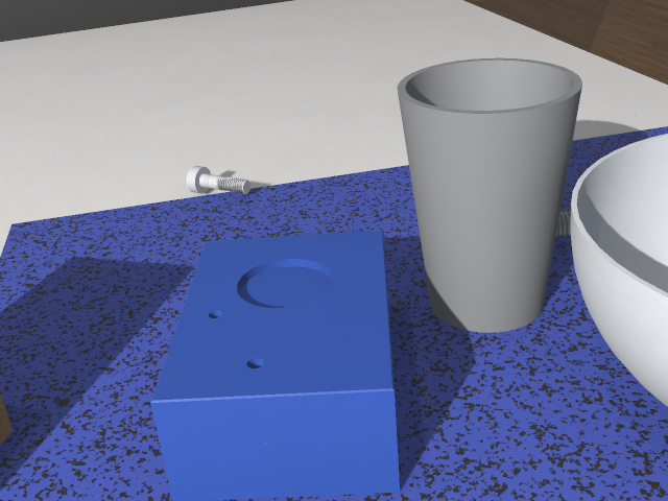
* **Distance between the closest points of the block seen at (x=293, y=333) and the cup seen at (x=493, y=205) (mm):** 14
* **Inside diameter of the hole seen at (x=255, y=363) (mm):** 5
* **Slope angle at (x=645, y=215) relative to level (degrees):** 67
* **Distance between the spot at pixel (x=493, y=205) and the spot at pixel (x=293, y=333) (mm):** 86
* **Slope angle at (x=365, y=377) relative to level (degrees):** 0
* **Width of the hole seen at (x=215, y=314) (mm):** 5
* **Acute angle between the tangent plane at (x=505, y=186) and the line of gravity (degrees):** 6
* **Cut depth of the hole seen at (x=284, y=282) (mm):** 3
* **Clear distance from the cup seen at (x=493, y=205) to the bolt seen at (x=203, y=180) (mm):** 139
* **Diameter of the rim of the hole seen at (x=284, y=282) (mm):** 35
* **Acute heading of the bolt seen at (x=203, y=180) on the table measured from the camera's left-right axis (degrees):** 28
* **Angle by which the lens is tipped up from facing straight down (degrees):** 62
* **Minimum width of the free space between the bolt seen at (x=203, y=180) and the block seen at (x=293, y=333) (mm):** 122
